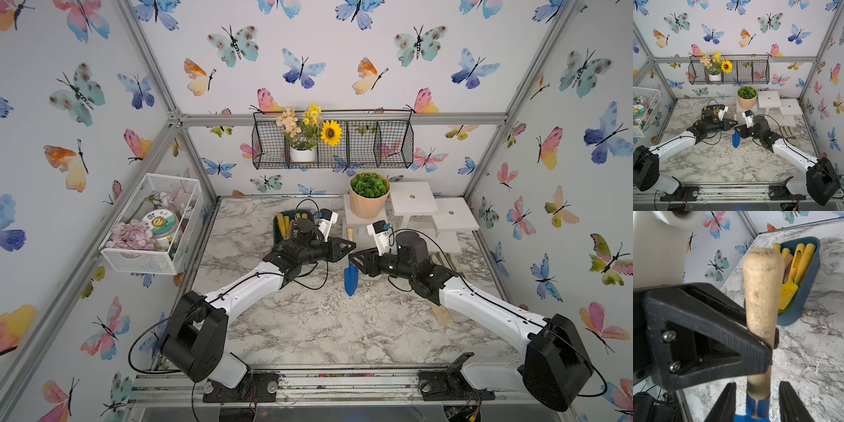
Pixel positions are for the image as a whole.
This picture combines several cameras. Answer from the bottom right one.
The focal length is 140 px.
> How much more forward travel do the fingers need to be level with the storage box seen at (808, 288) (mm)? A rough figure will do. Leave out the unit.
275
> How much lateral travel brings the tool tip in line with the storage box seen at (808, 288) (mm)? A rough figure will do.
137 to the right
